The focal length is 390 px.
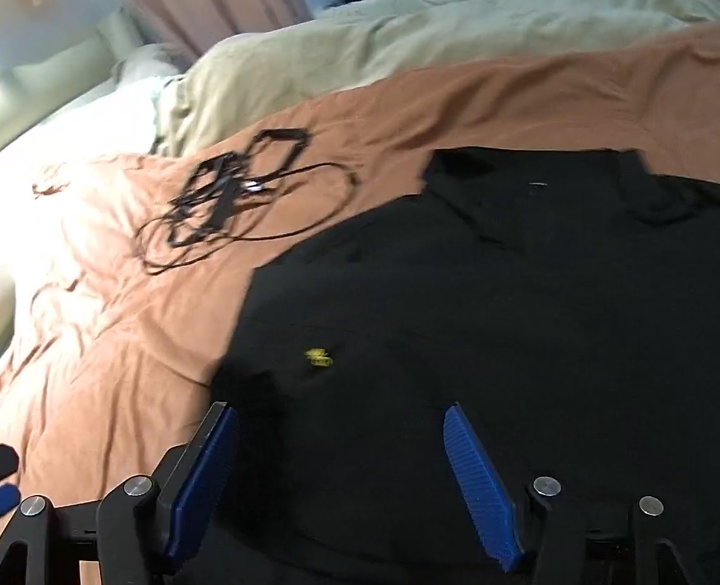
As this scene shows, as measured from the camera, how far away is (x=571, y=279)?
0.25m

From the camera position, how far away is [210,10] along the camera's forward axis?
1036 millimetres

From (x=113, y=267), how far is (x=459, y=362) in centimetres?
59.9

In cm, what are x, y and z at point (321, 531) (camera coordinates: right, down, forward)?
(-2.1, 13.2, 18.6)

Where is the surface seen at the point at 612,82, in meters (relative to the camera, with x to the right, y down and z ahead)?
(0.346, -0.289, 0.391)

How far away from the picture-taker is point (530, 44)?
1.788 ft

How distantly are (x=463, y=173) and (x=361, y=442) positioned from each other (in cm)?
28.2

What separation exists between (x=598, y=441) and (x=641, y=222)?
0.19m

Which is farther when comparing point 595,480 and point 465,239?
point 465,239

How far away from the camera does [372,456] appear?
211mm

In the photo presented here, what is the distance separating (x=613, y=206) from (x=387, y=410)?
252mm

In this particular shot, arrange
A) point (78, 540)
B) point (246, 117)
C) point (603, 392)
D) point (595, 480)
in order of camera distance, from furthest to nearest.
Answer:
point (246, 117) → point (603, 392) → point (595, 480) → point (78, 540)

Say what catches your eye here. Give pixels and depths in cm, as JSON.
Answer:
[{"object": "shirt", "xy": [554, 329], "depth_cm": 22.5}, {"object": "bed", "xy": [95, 380], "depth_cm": 39.9}]

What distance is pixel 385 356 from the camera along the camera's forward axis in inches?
10.28

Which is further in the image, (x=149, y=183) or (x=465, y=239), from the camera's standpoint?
(x=149, y=183)

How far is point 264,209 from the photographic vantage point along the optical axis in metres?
0.54

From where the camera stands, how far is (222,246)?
0.51 meters

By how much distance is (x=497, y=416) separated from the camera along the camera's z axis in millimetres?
202
